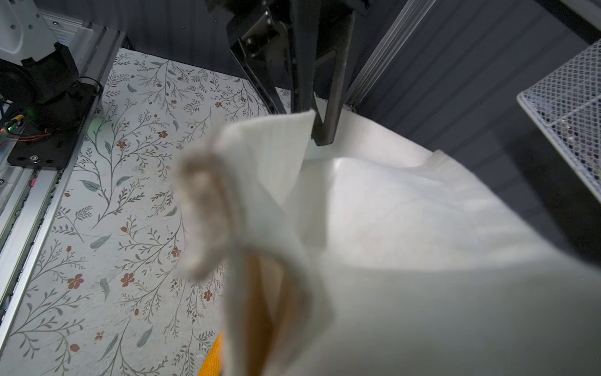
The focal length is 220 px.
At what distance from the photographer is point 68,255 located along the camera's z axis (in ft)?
1.019

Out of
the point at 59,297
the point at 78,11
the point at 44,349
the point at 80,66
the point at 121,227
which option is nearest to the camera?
the point at 44,349

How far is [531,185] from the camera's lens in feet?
1.364

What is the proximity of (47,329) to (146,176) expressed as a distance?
0.240 meters

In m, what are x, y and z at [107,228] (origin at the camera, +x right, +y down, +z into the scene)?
(-0.319, 0.062, 0.346)

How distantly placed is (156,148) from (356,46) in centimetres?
45.0

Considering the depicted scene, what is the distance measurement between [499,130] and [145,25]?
0.858m

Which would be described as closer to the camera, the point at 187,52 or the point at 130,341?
the point at 130,341

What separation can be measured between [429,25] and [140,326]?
883 mm

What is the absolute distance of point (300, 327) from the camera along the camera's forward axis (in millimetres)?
61

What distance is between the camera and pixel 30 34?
0.255 metres

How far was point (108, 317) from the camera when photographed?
30.0 centimetres

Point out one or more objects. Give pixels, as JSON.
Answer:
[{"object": "cloth", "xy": [409, 232]}]

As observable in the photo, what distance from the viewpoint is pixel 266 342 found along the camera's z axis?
0.061m

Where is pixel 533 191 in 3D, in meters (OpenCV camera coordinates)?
(0.410, 0.006, 0.413)

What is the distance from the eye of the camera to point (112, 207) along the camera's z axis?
14.28 inches

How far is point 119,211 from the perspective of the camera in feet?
1.194

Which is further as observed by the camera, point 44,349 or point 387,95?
point 387,95
